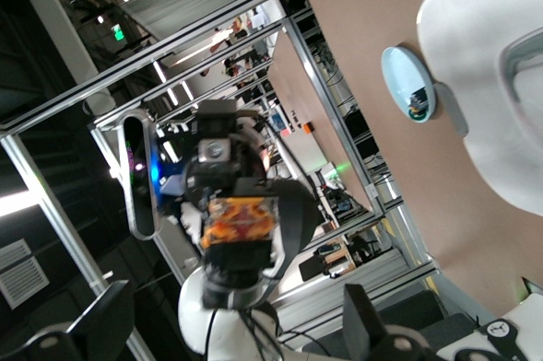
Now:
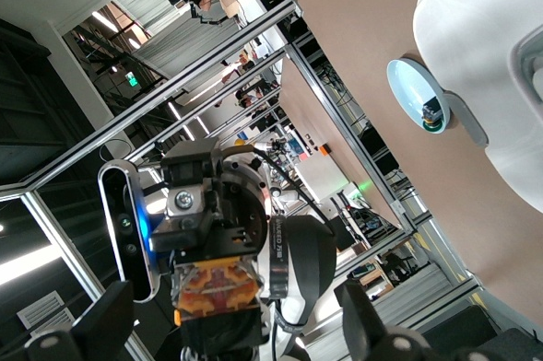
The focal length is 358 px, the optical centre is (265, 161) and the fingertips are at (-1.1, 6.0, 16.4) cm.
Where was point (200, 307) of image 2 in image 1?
[227, 233]
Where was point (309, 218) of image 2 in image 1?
[297, 183]
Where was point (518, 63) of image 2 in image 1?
[504, 63]
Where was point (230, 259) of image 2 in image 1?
[255, 199]
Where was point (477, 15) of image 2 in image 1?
[475, 16]
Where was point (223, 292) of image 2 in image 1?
[246, 224]
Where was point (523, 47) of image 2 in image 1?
[511, 50]
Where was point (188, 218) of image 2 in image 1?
[217, 165]
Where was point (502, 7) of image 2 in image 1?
[498, 13]
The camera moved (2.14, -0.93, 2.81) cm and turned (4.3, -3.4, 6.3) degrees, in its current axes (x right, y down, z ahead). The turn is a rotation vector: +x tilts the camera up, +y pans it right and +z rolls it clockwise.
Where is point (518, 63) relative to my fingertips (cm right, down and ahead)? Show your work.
Match in image 1: (504, 63)
Lens distortion: small
With the camera's turn undone = (504, 63) rotated by (-4.3, 3.4, -6.3) degrees = (519, 61)
Parallax in y = 61 - 63 = -2 px, too small to triangulate
Depth by eye: about 22.8 cm
Right of the camera: about 16.4 cm
Down from the camera: about -6.4 cm
From the fingertips = (right, down, depth) - fingertips = (16.4, -6.4, 22.8) - (-1.1, 6.0, 16.4) = (17.5, -12.4, 6.4) cm
Would closing now pinch that exact spot? no
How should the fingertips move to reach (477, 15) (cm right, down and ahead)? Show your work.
Match in image 1: (475, 16)
Lens distortion: small
With the camera's turn undone = (475, 16) rotated by (-4.3, 3.4, -6.3) degrees = (482, 19)
Parallax in x = 482 - 477 = 5 px, too small to triangulate
Depth by eye: about 23.7 cm
Right of the camera: about 14.2 cm
Down from the camera: about -9.8 cm
From the fingertips = (right, down, depth) - fingertips = (14.2, -9.8, 23.7) - (-1.1, 6.0, 16.4) = (15.3, -15.8, 7.3) cm
Would closing now pinch that exact spot? no
